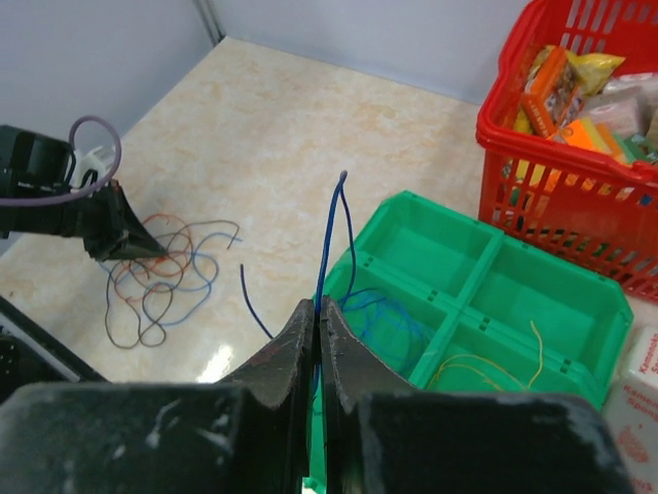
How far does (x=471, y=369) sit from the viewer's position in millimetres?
502

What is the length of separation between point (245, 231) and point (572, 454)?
64.5 centimetres

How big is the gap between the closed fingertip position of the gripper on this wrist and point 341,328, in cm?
4.0

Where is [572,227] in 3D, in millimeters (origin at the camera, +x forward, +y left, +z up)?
(454, -276, 25)

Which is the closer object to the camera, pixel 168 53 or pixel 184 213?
pixel 184 213

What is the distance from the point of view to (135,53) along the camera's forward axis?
81.8cm

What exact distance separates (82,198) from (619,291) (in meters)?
0.662

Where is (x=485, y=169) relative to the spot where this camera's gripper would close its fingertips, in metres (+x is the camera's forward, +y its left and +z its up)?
(0.291, -0.176, 0.109)

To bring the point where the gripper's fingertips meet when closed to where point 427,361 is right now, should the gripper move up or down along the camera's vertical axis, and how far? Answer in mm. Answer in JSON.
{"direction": "down", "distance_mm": 101}

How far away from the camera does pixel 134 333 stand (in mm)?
591

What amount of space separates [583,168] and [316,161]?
44.0cm

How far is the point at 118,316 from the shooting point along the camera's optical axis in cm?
60.9

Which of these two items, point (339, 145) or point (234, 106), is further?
point (234, 106)

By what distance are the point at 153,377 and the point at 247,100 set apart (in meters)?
0.549

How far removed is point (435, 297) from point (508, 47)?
28.6cm

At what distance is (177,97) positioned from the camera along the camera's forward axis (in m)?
0.847

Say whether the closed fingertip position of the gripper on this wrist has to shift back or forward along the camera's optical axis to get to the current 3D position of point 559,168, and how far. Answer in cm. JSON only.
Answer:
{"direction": "forward", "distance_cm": 21.9}

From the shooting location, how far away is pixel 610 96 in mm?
542

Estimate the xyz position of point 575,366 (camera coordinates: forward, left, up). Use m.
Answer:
(0.418, -0.258, -0.122)

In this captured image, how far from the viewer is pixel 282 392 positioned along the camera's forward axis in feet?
0.222

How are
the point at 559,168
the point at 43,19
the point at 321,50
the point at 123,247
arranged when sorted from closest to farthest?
the point at 559,168
the point at 123,247
the point at 43,19
the point at 321,50

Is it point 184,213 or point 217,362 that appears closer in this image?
point 217,362

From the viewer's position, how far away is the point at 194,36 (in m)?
0.924

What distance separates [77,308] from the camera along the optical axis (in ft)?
2.050

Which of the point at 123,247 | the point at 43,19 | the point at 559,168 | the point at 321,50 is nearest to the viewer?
the point at 559,168

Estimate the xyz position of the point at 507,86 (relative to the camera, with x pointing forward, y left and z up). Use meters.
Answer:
(0.415, -0.185, 0.170)

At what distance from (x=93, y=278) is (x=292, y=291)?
336 millimetres
